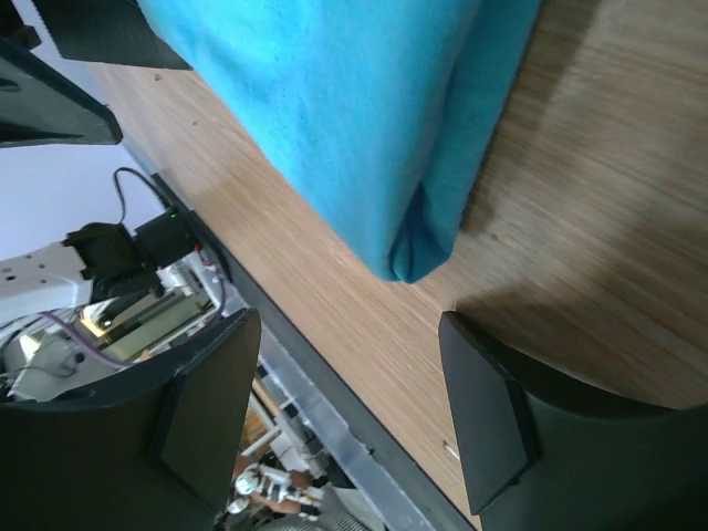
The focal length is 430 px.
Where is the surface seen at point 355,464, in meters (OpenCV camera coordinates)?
(0.000, 0.279, 0.605)

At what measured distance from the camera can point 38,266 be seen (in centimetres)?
45.7

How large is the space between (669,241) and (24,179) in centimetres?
87.1

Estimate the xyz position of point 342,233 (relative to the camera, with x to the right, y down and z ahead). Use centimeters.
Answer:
(-0.4, -0.9, 12.3)

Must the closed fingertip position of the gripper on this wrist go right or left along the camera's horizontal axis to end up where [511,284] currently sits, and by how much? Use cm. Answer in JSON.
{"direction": "right", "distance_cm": 4.4}

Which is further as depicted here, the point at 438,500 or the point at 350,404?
the point at 350,404

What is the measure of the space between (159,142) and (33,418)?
0.457m

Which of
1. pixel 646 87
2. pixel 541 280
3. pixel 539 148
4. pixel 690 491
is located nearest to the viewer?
pixel 690 491

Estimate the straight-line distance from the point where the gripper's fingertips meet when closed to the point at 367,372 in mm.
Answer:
151

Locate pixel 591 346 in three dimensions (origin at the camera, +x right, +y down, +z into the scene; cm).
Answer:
(5.7, 2.0, 10.3)

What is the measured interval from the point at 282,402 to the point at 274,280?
66.3 centimetres

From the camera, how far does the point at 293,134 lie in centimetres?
11.9

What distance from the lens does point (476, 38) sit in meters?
0.075

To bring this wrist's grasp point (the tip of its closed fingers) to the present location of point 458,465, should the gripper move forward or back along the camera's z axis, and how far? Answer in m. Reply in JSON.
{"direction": "forward", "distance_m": 0.095}

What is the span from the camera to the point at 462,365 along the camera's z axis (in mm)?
118

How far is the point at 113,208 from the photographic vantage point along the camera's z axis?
0.822 metres

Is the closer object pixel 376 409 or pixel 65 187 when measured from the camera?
pixel 376 409

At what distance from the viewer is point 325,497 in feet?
3.597

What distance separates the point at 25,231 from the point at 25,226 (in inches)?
0.42

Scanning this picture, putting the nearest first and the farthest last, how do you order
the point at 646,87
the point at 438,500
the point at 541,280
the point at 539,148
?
the point at 646,87, the point at 539,148, the point at 541,280, the point at 438,500

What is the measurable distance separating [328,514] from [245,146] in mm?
1078

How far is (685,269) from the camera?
74 mm

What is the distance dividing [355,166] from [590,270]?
5.6 centimetres

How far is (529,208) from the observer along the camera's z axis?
0.311ft

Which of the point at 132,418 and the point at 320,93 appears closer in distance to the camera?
the point at 132,418

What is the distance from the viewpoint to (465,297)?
13.7 centimetres

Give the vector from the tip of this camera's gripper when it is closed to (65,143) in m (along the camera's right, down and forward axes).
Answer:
(-0.121, -0.070, 0.033)
